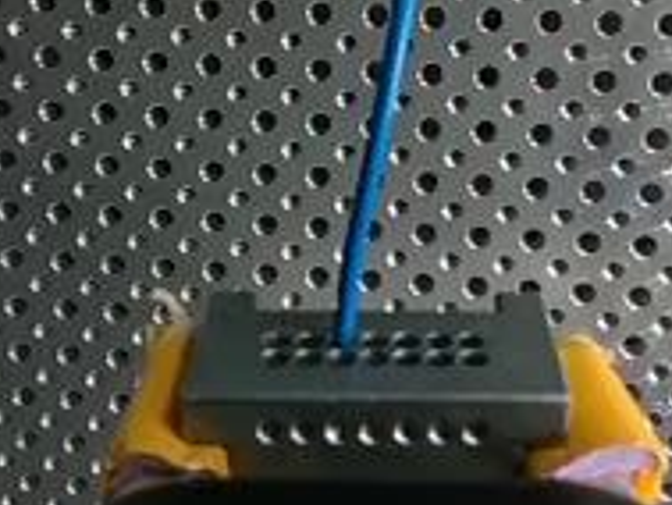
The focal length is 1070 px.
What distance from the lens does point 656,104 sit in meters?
0.37

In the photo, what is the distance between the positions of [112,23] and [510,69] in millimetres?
143

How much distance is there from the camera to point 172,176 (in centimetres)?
40.1

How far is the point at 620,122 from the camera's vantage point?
1.225ft

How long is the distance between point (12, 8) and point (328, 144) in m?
0.12

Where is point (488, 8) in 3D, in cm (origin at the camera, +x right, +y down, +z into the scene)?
(5.3, -8.4, 36.5)

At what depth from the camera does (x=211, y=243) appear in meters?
0.41

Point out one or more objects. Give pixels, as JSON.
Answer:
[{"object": "blue cable", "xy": [385, 112]}, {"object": "dark grey connector", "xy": [375, 375]}]

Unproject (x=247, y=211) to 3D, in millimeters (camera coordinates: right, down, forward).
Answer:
(-33, -15, 403)

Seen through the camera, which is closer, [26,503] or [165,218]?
[165,218]

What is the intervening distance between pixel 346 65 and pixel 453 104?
0.133 feet

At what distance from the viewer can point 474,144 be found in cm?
38.2

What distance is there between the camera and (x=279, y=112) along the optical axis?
15.24 inches

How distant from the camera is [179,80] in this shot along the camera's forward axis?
388 millimetres

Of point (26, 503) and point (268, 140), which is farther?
point (26, 503)

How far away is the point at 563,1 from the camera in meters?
0.36

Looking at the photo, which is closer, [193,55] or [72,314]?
[193,55]

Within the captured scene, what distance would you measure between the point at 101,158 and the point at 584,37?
18.2 centimetres
